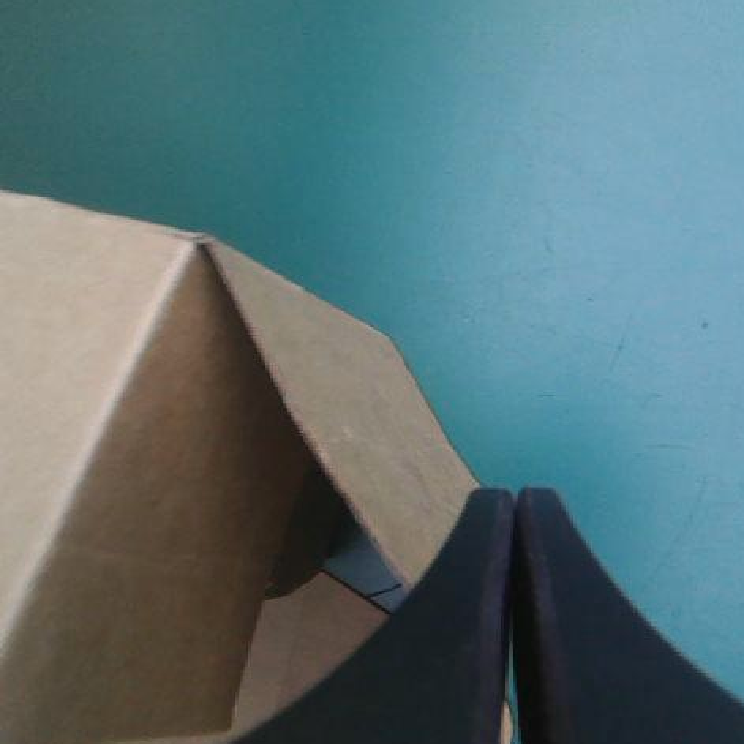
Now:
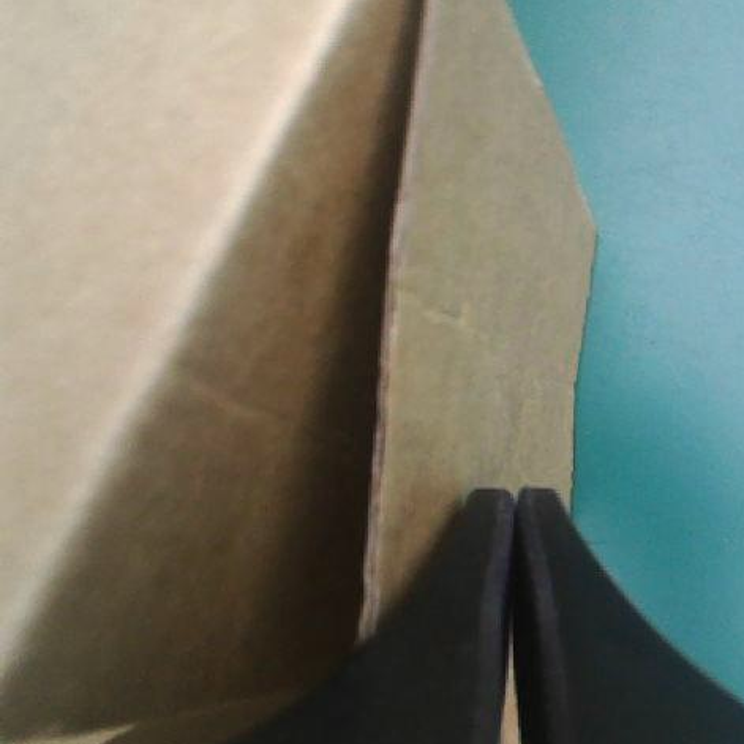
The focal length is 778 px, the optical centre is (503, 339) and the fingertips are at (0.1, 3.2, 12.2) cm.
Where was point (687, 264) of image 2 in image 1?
[459, 360]
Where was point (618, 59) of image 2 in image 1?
[400, 214]
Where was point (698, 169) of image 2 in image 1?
[461, 289]
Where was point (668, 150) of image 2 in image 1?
[438, 276]
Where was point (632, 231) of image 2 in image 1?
[417, 338]
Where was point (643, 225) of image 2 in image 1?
[424, 333]
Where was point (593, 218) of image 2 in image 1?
[386, 336]
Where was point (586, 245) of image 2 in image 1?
[393, 354]
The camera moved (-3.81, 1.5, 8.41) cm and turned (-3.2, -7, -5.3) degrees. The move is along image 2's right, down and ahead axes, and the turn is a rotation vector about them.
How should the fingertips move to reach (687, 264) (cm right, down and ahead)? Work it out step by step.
In image 1: (459, 360)
Lens distortion: small
With the camera's turn undone = (459, 360) rotated by (3.2, 7, 5.3) degrees = (554, 317)
Disparity in x = 554 − 687 = -133 px
Pixels from centre = 554 − 503 = 51 px
Depth = (focal length × move right − pixels from centre × move ahead) ÷ disparity = (778 × (-3.81) − 51 × 8.41) ÷ (-133) = (-2964.18 − 428.91) ÷ (-133) = -3393.09 ÷ (-133) = 25.5 cm
Right of the camera = (x − centre x) × depth ÷ focal length = (687 − 503) × 25.5 ÷ 778 = 6.0 cm
Down from the camera = (y − centre y) × depth ÷ focal length = (264 − 339) × 25.5 ÷ 778 = -2.5 cm
Offset = (right, down, depth) − fingertips = (6.0, -2.5, 25.5) − (0.1, 3.2, 12.2) = (5.9, -5.7, 13.3) cm
If I closed now, would that point be between the fingertips? no
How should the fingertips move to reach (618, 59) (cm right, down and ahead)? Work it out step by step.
In image 1: (400, 214)
Lens distortion: small
With the camera's turn undone = (400, 214) rotated by (3.2, 7, 5.3) degrees = (509, 165)
Disparity in x = 509 − 618 = -109 px
Pixels from centre = 509 − 503 = 6 px
Depth = (focal length × move right − pixels from centre × move ahead) ÷ disparity = (778 × (-3.81) − 6 × 8.41) ÷ (-109) = (-2964.18 − 50.46) ÷ (-109) = -3014.64 ÷ (-109) = 27.7 cm
Right of the camera = (x − centre x) × depth ÷ focal length = (618 − 503) × 27.7 ÷ 778 = 4.1 cm
Down from the camera = (y − centre y) × depth ÷ focal length = (59 − 339) × 27.7 ÷ 778 = -10.0 cm
Offset = (right, down, depth) − fingertips = (4.1, -10.0, 27.7) − (0.1, 3.2, 12.2) = (4.0, -13.2, 15.5) cm
If I closed now, would that point be between the fingertips? no
